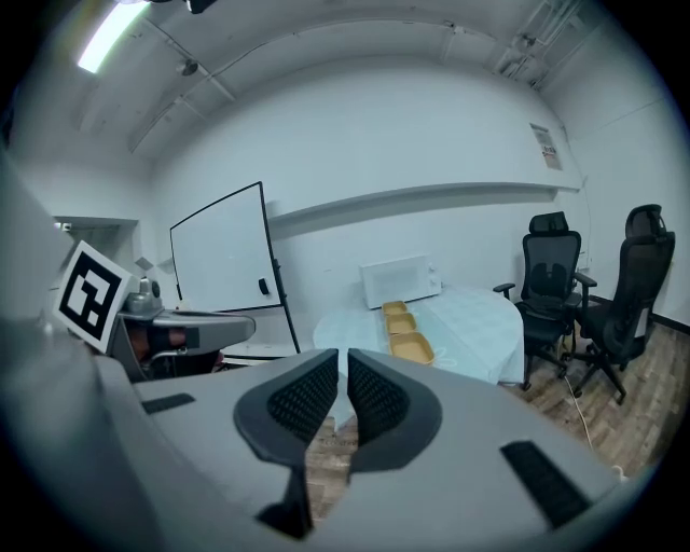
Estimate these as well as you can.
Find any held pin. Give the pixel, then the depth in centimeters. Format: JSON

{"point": null, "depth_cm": null}

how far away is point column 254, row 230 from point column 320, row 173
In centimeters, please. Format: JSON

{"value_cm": 62.6}

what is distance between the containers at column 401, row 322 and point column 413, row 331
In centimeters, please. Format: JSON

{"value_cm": 14.9}

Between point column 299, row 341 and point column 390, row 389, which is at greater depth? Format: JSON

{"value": "point column 299, row 341"}

